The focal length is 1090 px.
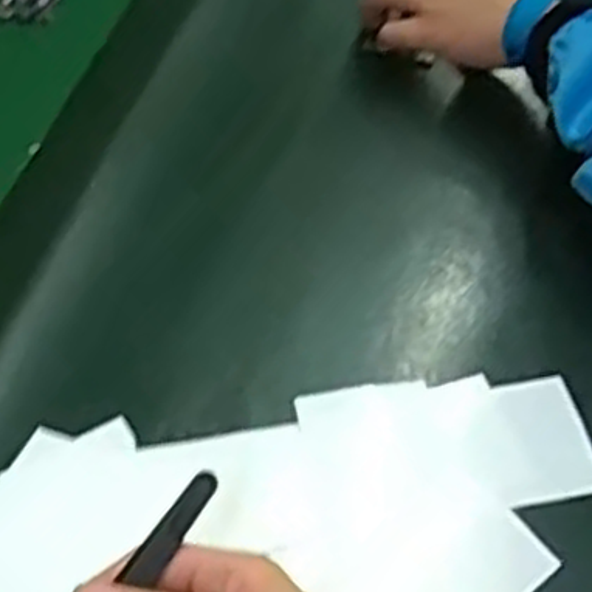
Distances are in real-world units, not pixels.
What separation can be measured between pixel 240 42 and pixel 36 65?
0.420ft

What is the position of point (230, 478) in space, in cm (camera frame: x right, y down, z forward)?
(-2.9, 8.1, 47.9)

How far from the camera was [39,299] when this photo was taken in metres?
0.557

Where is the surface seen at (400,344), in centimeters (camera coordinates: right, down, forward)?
(5.2, 2.4, 53.6)

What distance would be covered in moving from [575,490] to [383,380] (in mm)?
106

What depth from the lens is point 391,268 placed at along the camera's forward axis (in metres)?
0.573

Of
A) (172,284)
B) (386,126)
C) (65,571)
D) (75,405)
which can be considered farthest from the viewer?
(386,126)

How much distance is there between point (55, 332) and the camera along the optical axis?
534 mm

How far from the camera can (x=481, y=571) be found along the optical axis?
45.2 centimetres

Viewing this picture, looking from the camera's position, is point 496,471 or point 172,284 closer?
point 496,471

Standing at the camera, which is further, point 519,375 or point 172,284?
point 172,284

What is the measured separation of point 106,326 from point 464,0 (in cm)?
26.7

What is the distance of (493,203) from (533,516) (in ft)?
0.637

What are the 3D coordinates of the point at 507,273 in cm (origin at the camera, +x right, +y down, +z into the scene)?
(10.9, -1.1, 55.5)

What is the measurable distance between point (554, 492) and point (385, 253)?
16.6cm

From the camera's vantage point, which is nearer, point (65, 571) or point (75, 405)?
point (65, 571)

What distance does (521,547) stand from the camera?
459mm

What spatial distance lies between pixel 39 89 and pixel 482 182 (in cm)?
28.0

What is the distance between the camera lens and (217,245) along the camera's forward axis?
582mm

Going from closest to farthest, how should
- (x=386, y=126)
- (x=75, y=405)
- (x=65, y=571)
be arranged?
(x=65, y=571) < (x=75, y=405) < (x=386, y=126)

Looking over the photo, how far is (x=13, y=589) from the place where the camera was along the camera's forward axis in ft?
1.478

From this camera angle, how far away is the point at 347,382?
530 mm

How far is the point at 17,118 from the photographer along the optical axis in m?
0.681
